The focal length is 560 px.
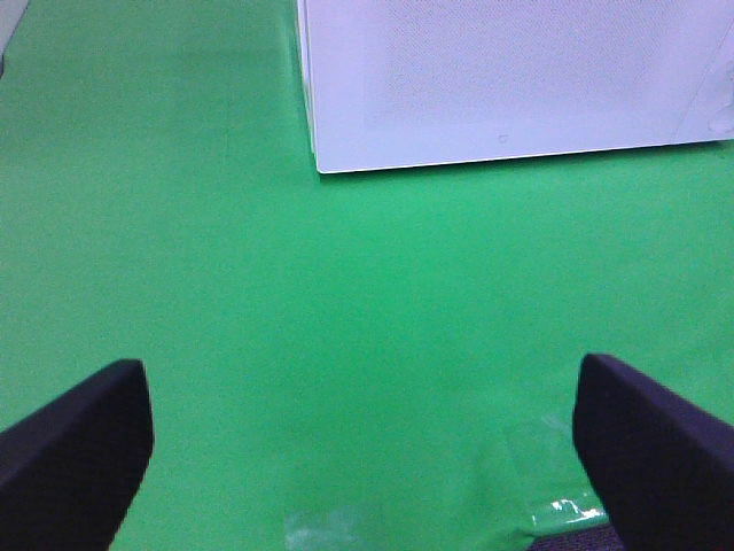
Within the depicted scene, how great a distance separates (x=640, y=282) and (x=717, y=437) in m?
0.434

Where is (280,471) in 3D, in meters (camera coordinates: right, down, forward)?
(-0.055, 0.144, 0.371)

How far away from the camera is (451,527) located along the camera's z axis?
0.351 meters

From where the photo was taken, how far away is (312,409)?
0.400 meters

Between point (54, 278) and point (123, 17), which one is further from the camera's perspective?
point (123, 17)

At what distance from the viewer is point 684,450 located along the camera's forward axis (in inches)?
3.38

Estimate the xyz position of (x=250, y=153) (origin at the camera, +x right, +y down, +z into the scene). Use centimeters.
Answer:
(-11.8, -10.0, 58.3)

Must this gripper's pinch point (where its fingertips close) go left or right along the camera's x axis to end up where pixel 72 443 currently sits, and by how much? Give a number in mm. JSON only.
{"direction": "left", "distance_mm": 46}

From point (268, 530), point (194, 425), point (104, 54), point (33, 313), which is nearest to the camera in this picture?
point (268, 530)

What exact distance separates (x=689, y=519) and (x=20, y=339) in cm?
46.8

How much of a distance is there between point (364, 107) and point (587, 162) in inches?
9.68

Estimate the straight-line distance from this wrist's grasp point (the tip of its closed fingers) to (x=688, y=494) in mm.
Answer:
60

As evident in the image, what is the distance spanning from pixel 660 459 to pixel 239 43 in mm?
730

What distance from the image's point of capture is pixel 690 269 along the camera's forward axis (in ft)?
1.608

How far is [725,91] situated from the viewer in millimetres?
538

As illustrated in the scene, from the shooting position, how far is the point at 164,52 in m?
0.706

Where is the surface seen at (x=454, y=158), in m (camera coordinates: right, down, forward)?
(0.088, -0.090, 0.557)

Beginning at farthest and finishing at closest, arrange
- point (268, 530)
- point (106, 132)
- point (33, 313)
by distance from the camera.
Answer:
point (106, 132) > point (33, 313) > point (268, 530)

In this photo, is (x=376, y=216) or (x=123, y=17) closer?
(x=376, y=216)

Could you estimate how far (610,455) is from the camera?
0.352 ft

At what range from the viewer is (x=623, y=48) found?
488 millimetres

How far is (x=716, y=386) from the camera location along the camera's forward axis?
41.7 cm

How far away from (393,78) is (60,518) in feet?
1.445

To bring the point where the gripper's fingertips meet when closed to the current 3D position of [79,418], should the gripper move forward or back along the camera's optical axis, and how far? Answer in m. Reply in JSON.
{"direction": "back", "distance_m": 0.028}

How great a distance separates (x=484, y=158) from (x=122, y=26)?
51.2cm

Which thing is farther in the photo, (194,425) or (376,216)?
(376,216)

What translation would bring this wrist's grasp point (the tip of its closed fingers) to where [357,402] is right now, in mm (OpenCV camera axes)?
(-5, 76, 283)
